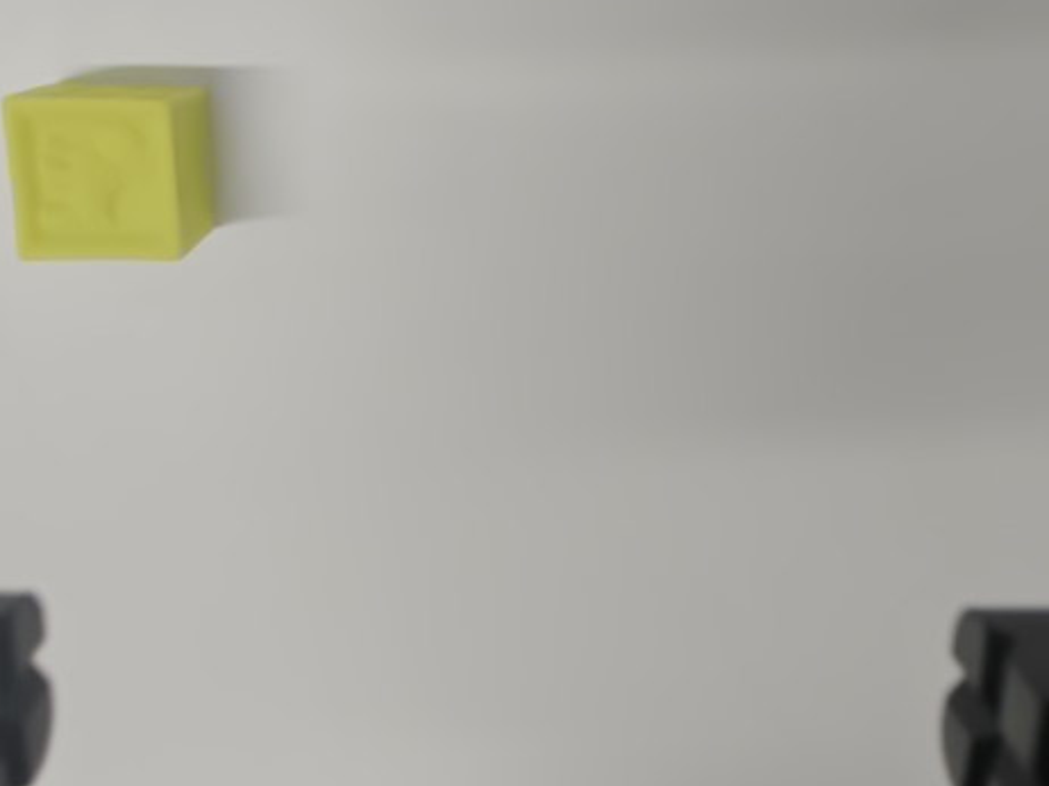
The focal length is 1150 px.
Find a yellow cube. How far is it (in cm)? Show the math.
Pixel: (110, 160)
Edges: (12, 171), (210, 171)
Size in pixels = 210 − 12 = 198 px
Real size ≈ 6.5 cm
Depth = focal length × real size / size in pixels = 1150 × 6.5 / 198 = 37.8 cm
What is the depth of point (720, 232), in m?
0.44
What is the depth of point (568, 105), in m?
0.43
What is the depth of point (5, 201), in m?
0.43
